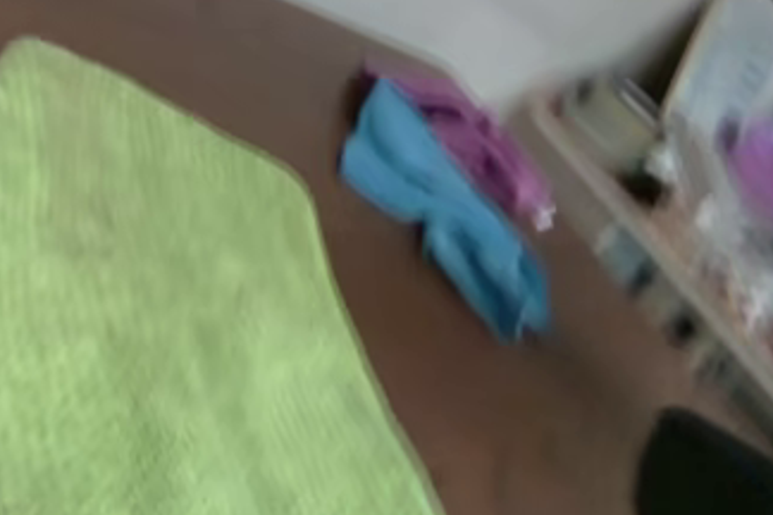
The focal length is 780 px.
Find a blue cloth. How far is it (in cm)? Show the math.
Position in the image: (399, 168)
Edges: (359, 121), (542, 325)
Size in the image = √((542 − 359)² + (325 − 121)²) = 274 px
Physical size ≈ 23.7 cm
Depth = focal length × physical size / size in the image = 780 × 23.7 / 274 = 67.5 cm
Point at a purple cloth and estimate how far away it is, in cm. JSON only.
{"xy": [485, 151], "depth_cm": 82.7}
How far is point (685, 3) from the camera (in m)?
1.485
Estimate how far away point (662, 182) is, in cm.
133.1
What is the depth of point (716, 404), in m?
0.853
